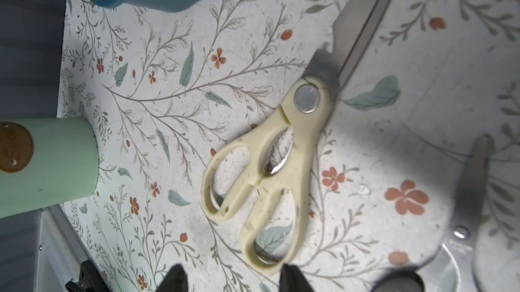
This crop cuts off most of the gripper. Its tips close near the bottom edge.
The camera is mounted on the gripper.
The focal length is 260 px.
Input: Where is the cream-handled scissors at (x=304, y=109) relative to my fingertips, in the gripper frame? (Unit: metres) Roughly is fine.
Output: 0.04 right, 0.03 up and 0.07 forward
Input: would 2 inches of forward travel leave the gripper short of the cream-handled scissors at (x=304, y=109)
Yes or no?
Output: Yes
